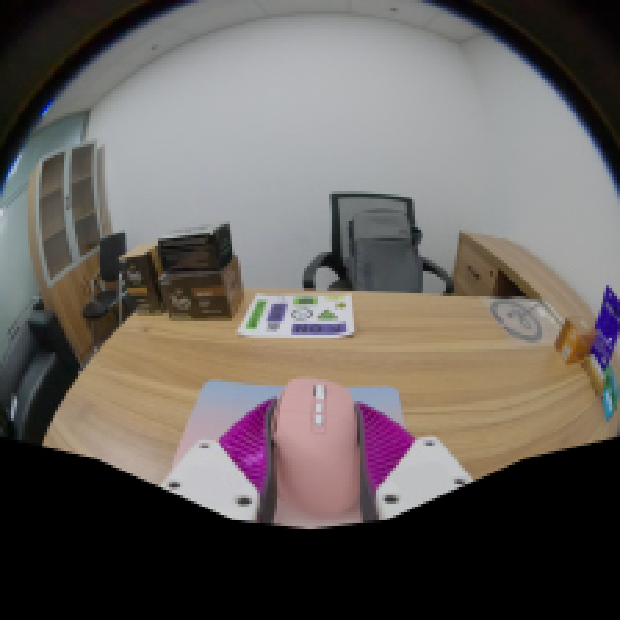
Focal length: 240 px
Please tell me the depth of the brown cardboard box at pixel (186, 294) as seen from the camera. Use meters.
0.429m

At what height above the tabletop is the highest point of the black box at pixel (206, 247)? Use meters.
0.171m

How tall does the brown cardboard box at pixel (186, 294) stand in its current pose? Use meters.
0.096m

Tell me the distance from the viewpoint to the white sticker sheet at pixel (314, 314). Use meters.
0.457m

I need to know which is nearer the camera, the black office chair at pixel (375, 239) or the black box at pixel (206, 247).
The black box

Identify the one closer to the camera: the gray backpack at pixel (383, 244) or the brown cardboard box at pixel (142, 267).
The brown cardboard box

